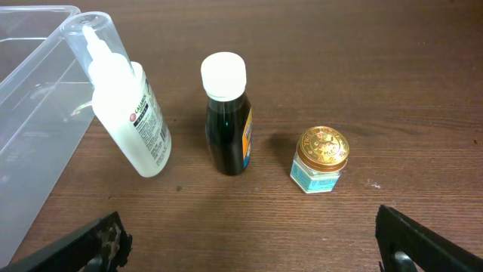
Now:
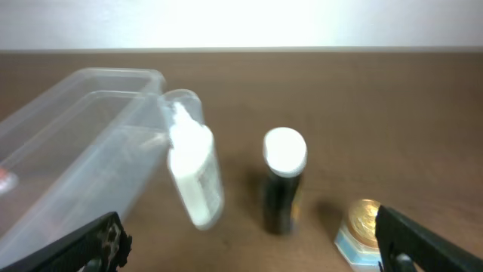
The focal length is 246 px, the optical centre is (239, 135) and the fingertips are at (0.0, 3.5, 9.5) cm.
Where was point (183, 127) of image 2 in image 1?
[100, 60]
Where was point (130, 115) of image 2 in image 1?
[43, 59]
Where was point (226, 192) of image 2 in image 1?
[174, 138]
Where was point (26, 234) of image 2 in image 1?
out of view
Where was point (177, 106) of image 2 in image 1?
[88, 33]
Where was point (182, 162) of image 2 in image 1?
[109, 104]
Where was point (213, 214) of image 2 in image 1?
[162, 162]
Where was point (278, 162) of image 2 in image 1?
[216, 89]
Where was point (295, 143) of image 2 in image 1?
[235, 66]
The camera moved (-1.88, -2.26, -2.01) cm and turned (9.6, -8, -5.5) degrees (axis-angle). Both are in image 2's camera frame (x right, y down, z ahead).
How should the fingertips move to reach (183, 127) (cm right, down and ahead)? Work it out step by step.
Same point in image 1: (100, 60)
Lens distortion: small
Without the rotation = (100, 60) rotated by (-9.6, 8, 5.5) degrees = (151, 96)
Parallax in x = 151 - 183 = -32 px
Pixels from centre = 151 - 239 = -88 px
Depth = (focal length * move right - pixels from centre * move ahead) / parallax = (246 * (-1.88) - (-88) * (-2.01)) / (-32) = (-462.48 - 176.88) / (-32) = -639.36 / (-32) = 20.0 cm
Right of the camera = (x - centre x) * depth / focal length = (183 - 239) * 20.0 / 246 = -4.6 cm
Down from the camera = (y - centre y) * depth / focal length = (127 - 135) * 20.0 / 246 = -0.7 cm
From the fingertips = (right, down, depth) - fingertips = (-4.6, -0.7, 20.0) - (0.0, 3.5, 9.5) = (-4.6, -4.2, 10.5) cm
Between the fingers? no
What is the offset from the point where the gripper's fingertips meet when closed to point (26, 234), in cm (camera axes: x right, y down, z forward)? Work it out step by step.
Same point in image 1: out of view, so can't triangulate
Estimated depth ~ 16.9 cm
Right of the camera ~ -14.9 cm
Down from the camera ~ 6.9 cm
From the fingertips = (right, down, depth) - fingertips = (-14.9, 6.9, 16.9) - (0.0, 3.5, 9.5) = (-14.9, 3.4, 7.4) cm
Between the fingers? no
